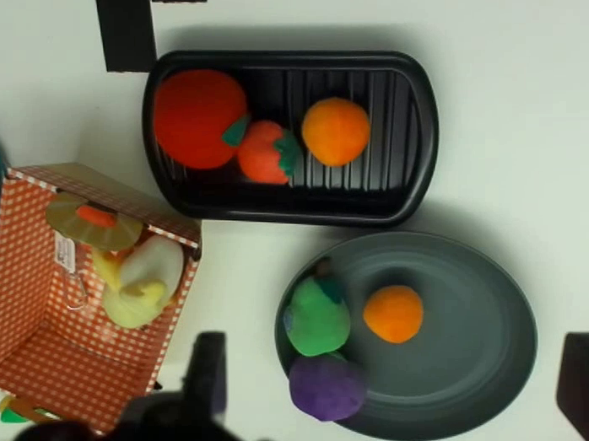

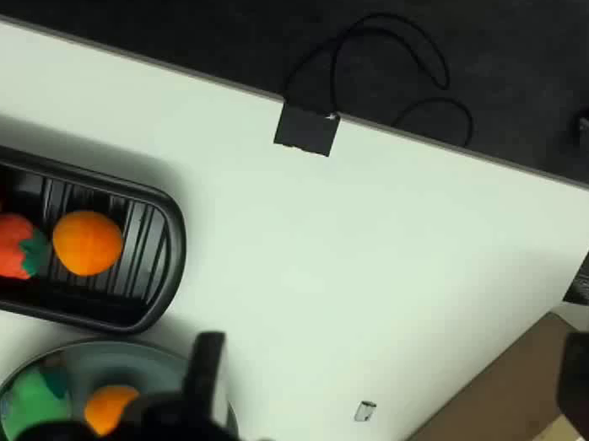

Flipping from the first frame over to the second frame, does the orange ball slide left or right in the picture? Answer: left
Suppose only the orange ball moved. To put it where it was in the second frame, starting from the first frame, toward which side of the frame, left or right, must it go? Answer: left
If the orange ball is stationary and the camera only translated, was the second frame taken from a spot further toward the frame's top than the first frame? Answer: yes
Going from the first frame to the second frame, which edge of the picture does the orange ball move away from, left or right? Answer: right
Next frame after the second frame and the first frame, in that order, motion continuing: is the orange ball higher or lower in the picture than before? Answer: higher
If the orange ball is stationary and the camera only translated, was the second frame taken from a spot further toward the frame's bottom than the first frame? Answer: no
